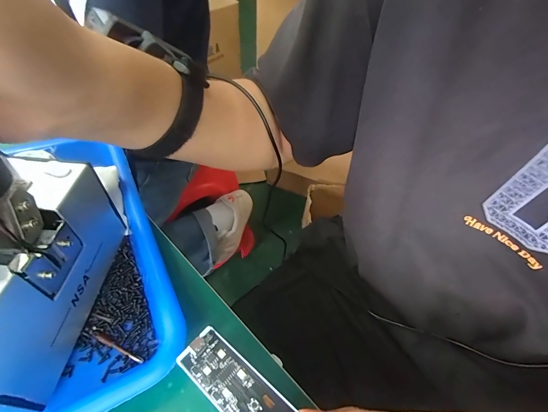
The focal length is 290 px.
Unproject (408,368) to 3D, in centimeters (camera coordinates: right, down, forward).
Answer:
(14.2, 17.2, 30.4)

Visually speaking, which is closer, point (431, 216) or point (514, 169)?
point (514, 169)

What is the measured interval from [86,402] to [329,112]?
0.268 metres

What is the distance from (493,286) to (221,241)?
634 millimetres

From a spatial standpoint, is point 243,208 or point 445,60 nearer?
point 445,60

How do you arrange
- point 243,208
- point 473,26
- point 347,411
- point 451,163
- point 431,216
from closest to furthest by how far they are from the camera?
point 347,411
point 473,26
point 451,163
point 431,216
point 243,208

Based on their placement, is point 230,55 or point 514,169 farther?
point 230,55

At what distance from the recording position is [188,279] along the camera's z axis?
0.231 meters

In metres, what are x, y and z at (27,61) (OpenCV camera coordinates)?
(-0.081, -0.047, 0.094)

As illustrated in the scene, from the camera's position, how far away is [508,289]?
0.237 metres

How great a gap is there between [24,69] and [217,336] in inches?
6.07

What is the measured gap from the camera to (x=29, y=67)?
0.315 ft

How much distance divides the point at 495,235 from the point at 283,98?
219 mm

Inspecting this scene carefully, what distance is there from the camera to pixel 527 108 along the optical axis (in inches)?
7.06

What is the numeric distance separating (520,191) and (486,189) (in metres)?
0.021

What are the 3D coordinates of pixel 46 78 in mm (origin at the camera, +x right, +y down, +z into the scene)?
(-82, -46, 103)

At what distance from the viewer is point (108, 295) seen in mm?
211

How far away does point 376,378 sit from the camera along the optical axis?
0.307 metres

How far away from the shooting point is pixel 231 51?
214.2cm

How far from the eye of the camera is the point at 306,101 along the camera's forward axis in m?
0.264

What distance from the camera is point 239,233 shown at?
82.2 cm

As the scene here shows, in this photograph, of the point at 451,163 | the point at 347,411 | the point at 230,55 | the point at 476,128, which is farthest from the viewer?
the point at 230,55
